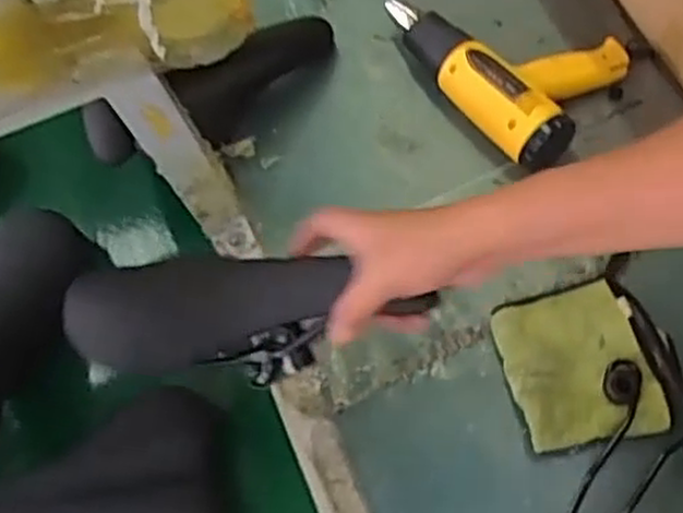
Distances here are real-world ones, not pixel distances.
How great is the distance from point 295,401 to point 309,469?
6.3 cm

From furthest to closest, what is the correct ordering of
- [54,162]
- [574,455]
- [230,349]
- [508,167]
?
[54,162], [508,167], [574,455], [230,349]

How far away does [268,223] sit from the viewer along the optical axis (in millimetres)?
912

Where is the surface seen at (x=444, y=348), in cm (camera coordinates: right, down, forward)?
(10.3, 8.9, 81.2)

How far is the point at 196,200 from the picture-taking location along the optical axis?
0.82 meters

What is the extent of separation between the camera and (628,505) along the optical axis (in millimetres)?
720

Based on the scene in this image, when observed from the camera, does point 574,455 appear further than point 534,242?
Yes

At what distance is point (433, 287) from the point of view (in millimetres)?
560

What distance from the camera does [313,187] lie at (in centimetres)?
90.2

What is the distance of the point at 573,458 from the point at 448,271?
0.29 metres

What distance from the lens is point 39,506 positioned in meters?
0.74

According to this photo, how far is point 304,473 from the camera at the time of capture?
79.0cm

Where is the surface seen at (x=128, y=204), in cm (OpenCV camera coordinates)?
(-23.6, -6.4, 101.9)

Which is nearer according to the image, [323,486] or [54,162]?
[323,486]

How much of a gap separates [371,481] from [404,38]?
0.47 metres

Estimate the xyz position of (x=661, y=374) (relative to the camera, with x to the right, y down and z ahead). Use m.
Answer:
(0.297, 0.112, 0.737)

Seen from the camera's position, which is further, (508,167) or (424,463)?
(508,167)

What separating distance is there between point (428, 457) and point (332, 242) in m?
0.26

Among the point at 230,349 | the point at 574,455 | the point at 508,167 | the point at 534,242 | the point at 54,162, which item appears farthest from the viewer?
the point at 54,162

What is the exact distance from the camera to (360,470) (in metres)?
0.78

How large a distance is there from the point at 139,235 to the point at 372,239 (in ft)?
1.73

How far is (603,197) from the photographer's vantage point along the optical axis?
0.50m

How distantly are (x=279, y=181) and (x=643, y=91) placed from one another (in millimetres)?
414
